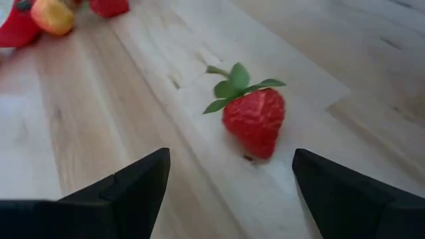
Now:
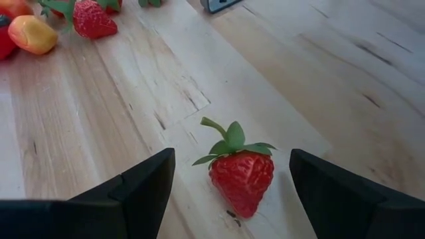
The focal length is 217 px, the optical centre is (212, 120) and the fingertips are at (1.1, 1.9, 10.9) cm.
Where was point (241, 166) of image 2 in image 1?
[250, 105]
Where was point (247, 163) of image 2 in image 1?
[256, 100]
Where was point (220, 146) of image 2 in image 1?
[225, 87]
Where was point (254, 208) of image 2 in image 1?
[270, 148]
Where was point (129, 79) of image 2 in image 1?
[142, 49]
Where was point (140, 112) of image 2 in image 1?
[154, 75]
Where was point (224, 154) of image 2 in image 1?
[232, 97]
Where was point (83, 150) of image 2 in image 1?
[103, 112]
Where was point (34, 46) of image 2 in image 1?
[54, 26]
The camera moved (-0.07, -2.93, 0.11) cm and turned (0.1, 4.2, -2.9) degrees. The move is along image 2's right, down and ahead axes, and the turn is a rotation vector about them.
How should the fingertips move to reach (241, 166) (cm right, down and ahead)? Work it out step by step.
Same point in image 1: (250, 105)
Lens distortion: small
With the camera's turn undone = (250, 105) rotated by (-0.1, -4.2, 2.9) degrees = (234, 107)
Disparity in y = 107 - 166 = -59 px
Pixels from centre = 107 - 120 = -13 px
Depth = (focal length * move down - pixels from centre * move ahead) / disparity = (217 * (-2.93) - (-13) * 0.11) / (-59) = (-635.81 - (-1.43)) / (-59) = -634.38 / (-59) = 10.8 cm
Right of the camera = (x - centre x) * depth / focal length = (241 - 212) * 10.8 / 217 = 1.4 cm
Down from the camera = (y - centre y) * depth / focal length = (166 - 120) * 10.8 / 217 = 2.3 cm
From the fingertips = (right, down, depth) - fingertips = (1.4, 2.3, 10.8) - (1.1, 1.9, 10.9) = (0.3, 0.4, -0.1) cm
Would the fingertips close on that exact spot? yes
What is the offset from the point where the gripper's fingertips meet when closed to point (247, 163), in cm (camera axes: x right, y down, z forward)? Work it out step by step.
Same point in image 1: (256, 100)
Lens distortion: small
With the camera's turn undone = (256, 100) rotated by (-0.1, -4.2, 2.9) degrees = (241, 102)
Disparity in y = 102 - 163 = -61 px
Pixels from centre = 102 - 120 = -18 px
Depth = (focal length * move down - pixels from centre * move ahead) / disparity = (217 * (-2.93) - (-18) * 0.11) / (-61) = (-635.81 - (-1.98)) / (-61) = -633.83 / (-61) = 10.4 cm
Right of the camera = (x - centre x) * depth / focal length = (247 - 212) * 10.4 / 217 = 1.7 cm
Down from the camera = (y - centre y) * depth / focal length = (163 - 120) * 10.4 / 217 = 2.1 cm
From the fingertips = (right, down, depth) - fingertips = (1.7, 2.1, 10.4) - (1.1, 1.9, 10.9) = (0.6, 0.2, -0.5) cm
Would the fingertips close on that exact spot? yes
